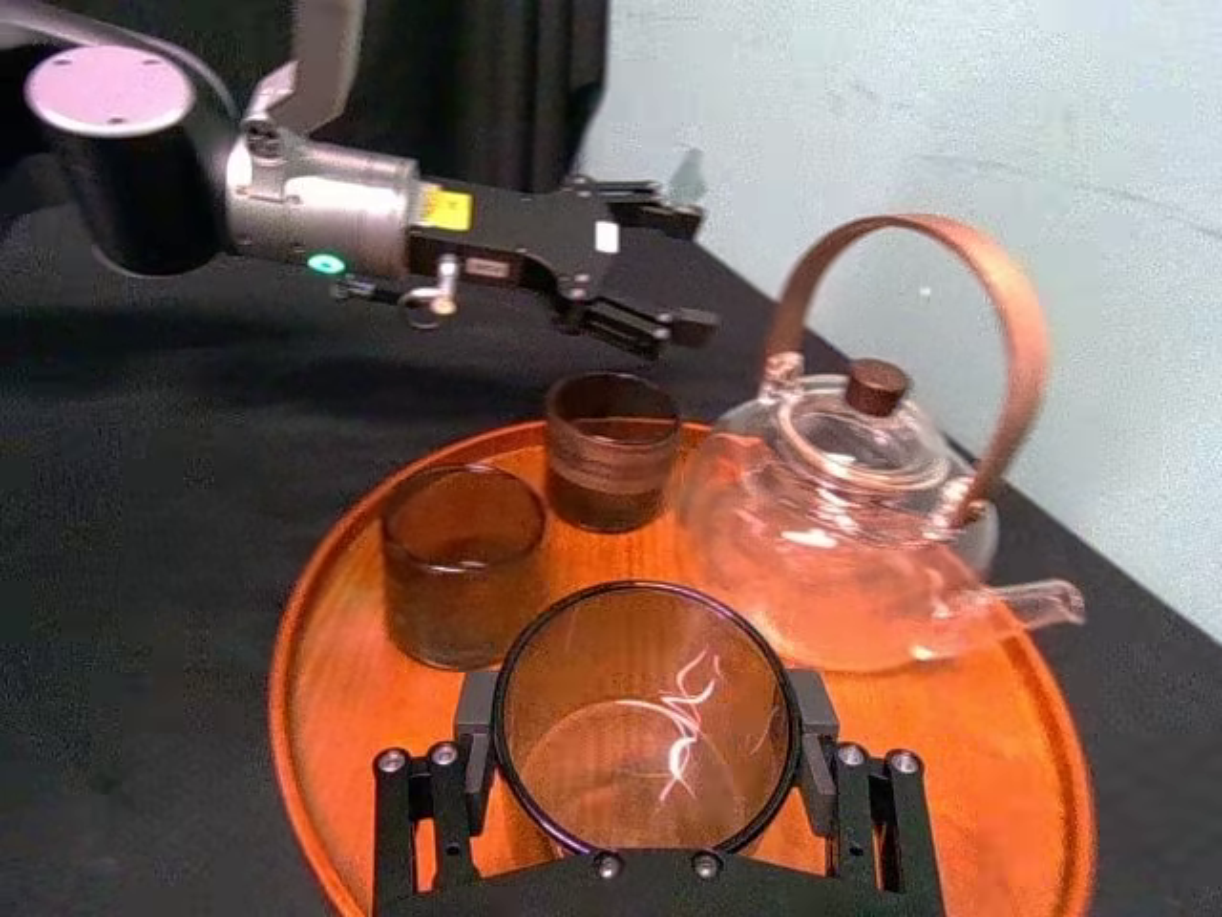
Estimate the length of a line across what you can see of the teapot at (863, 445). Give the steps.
Physical size: about 18.6 cm
Endpoints: (835, 230), (892, 665)
Size in pixels = sqrt((892 - 835)^2 + (665 - 230)^2) = 439 px
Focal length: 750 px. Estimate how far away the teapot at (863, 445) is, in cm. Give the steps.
Distance from the camera = focal length * physical size / size in pixels = 750 * 18.6 / 439 = 31.8 cm
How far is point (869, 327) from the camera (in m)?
0.604
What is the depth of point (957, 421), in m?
0.540
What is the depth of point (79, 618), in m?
0.312
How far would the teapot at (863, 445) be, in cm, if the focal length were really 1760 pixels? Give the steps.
Distance from the camera = focal length * physical size / size in pixels = 1760 * 18.6 / 439 = 74.6 cm
